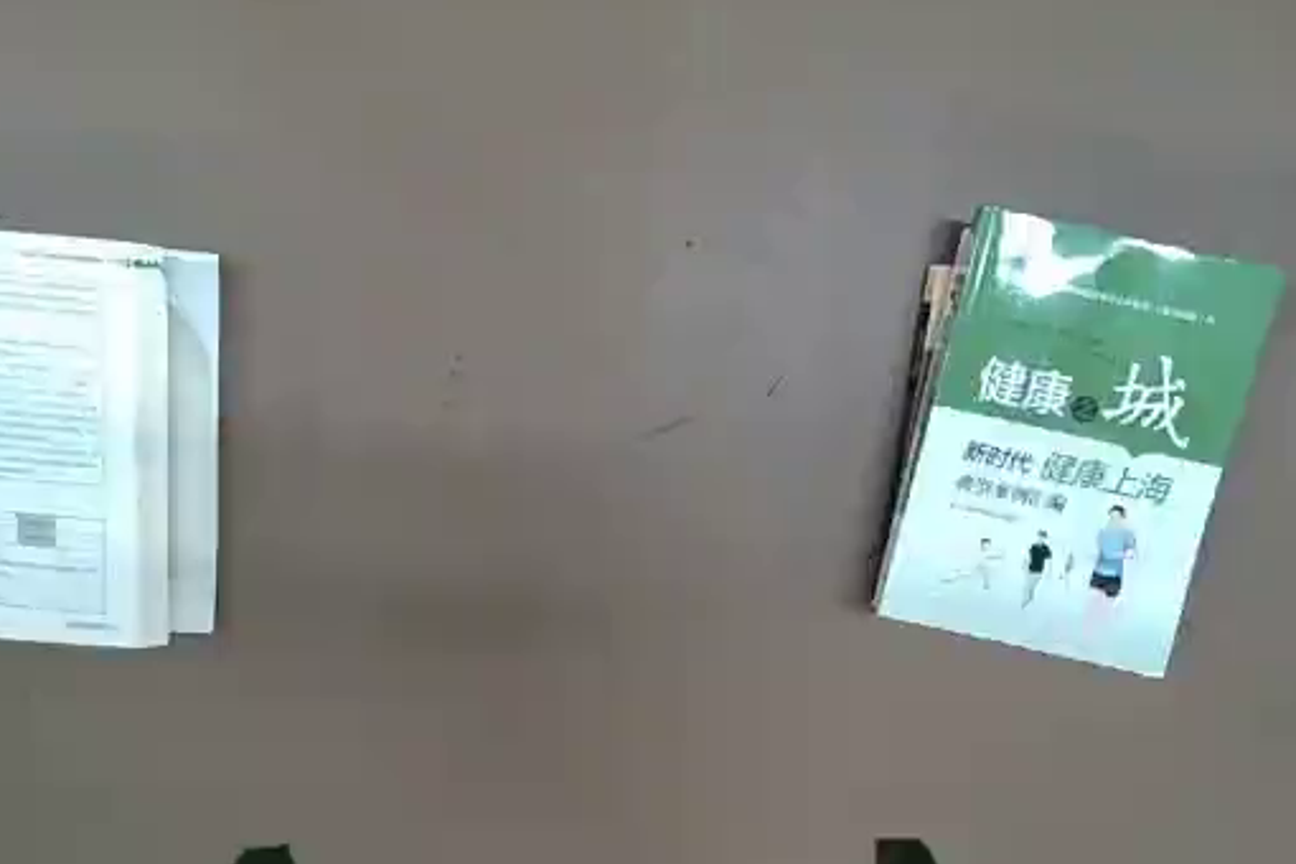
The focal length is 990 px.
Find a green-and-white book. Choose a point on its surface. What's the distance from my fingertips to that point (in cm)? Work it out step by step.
Where the fingertips would meet: pixel (594, 847), depth ≈ 15.6 cm
Green-and-white book: pixel (1076, 440), depth ≈ 55.3 cm
Forward = object depth - fingertip depth = 55.3 - 15.6 = 39.7 cm
Right of the fingertips ≈ 25.0 cm
Down from the fingertips ≈ -8.9 cm
Straight-line distance = sqrt(forward^2 + right^2 + down^2) = sqrt(39.7^2 + 25.0^2 + (-8.9)^2) = 47.8 cm
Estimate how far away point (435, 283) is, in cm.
59.2
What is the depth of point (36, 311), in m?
0.568
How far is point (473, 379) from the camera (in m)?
0.600
